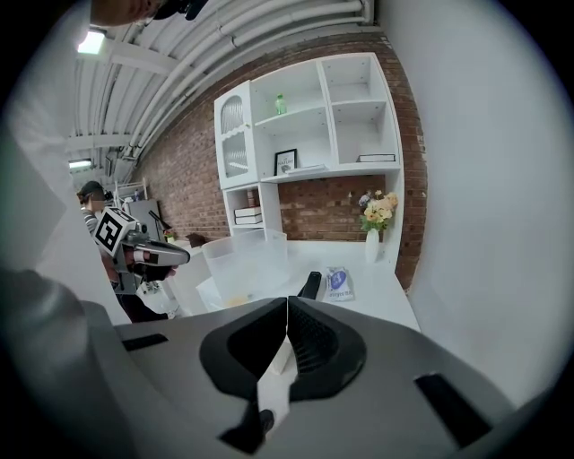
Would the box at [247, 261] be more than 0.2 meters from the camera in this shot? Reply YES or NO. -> YES
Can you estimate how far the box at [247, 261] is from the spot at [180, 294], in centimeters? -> 109.1 centimeters
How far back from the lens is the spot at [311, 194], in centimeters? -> 93.6 centimeters
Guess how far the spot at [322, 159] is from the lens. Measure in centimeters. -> 78.0 centimeters
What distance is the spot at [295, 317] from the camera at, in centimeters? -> 9.1 centimeters
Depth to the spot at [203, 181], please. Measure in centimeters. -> 130.4 centimeters
